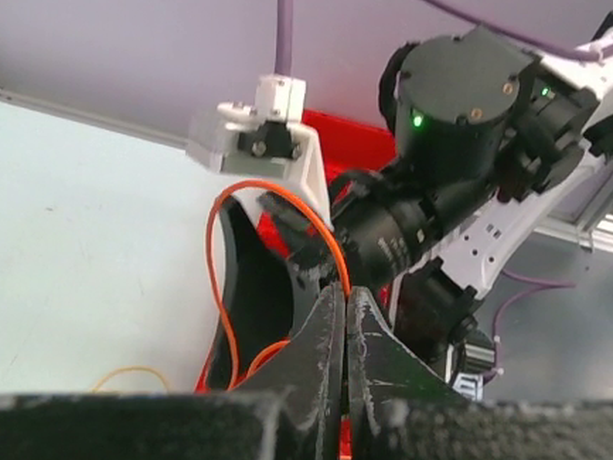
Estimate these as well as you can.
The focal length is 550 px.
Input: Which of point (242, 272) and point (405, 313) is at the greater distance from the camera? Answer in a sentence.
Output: When point (242, 272) and point (405, 313) are compared by camera distance, the farther is point (405, 313).
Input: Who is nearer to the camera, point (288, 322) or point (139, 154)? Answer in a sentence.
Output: The nearer to the camera, of point (288, 322) and point (139, 154), is point (288, 322).
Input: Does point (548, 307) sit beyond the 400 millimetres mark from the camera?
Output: yes
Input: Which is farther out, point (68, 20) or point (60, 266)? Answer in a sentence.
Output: Measured from the camera, the farther of point (68, 20) and point (60, 266) is point (68, 20).
